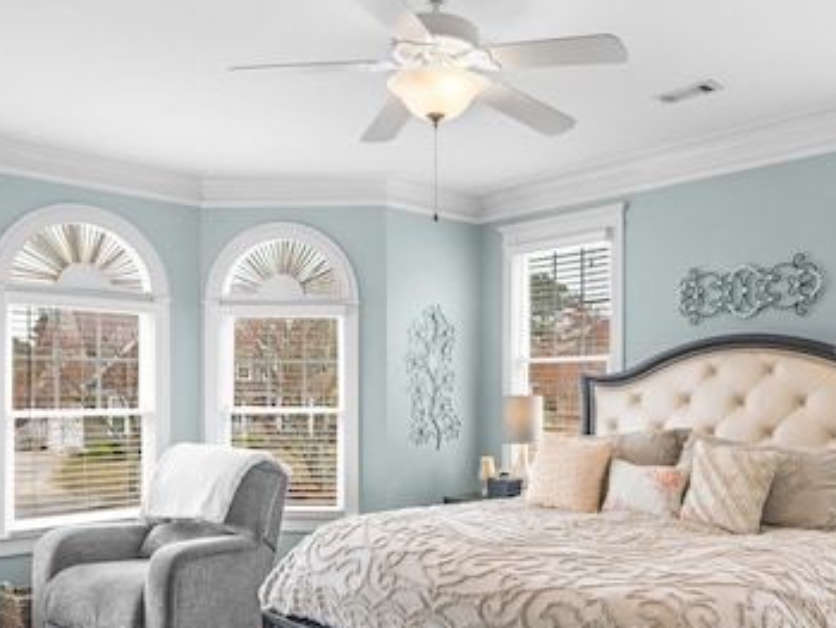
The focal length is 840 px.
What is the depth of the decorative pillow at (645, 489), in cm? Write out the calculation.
Endpoints: (606, 484), (683, 494)
Actual span ≈ 35.7 cm
Span in pixels = sqrt((683 - 606)^2 + (494 - 484)^2) = 78 px
Distance from the camera = focal length * actual span / span in pixels = 840 * 35.7 / 78 = 384.5 cm
